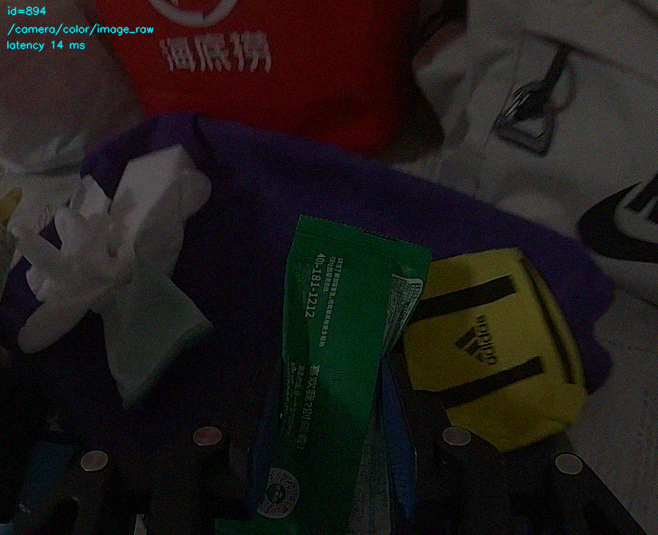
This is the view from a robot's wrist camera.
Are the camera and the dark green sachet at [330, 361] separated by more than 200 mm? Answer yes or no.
No
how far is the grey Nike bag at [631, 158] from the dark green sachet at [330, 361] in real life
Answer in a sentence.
The segment joining the dark green sachet at [330, 361] and the grey Nike bag at [631, 158] has a length of 174 mm.
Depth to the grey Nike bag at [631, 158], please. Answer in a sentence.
From the lens, the grey Nike bag at [631, 158] is about 138 mm away.
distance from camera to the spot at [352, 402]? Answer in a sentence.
The spot at [352, 402] appears at a camera distance of 112 mm.
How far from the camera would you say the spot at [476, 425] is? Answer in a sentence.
The range from the camera to the spot at [476, 425] is 130 mm.
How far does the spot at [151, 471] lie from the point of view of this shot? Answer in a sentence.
The spot at [151, 471] lies at roughly 69 mm from the camera.
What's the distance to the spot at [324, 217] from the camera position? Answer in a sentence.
The z-distance from the camera to the spot at [324, 217] is 236 mm.
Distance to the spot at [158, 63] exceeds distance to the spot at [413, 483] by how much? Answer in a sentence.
The depth of the spot at [158, 63] exceeds that of the spot at [413, 483] by 171 mm.
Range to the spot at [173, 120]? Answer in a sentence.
The estimated depth of the spot at [173, 120] from the camera is 264 mm.
